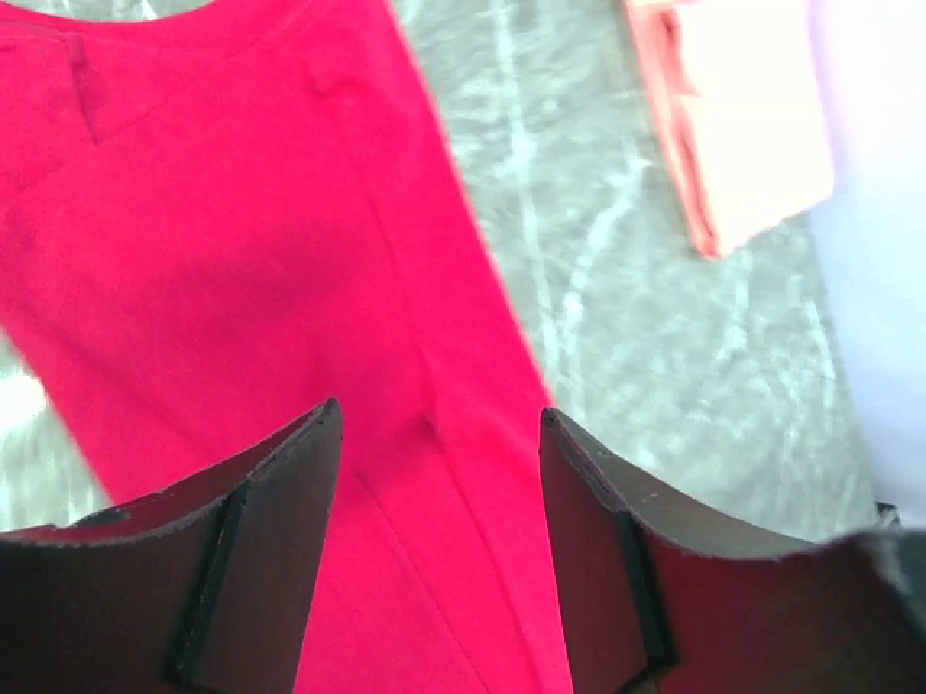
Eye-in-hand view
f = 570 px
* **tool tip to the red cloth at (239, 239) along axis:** 5.4 in
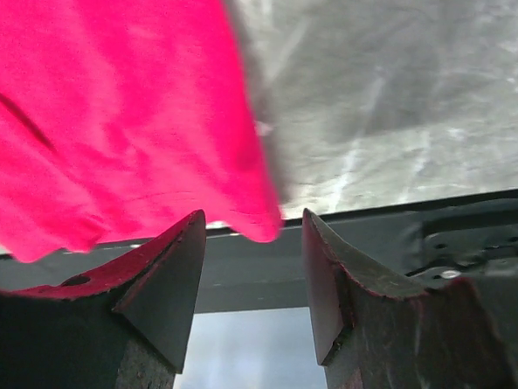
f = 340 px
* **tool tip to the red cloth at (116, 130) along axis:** 1.7 in
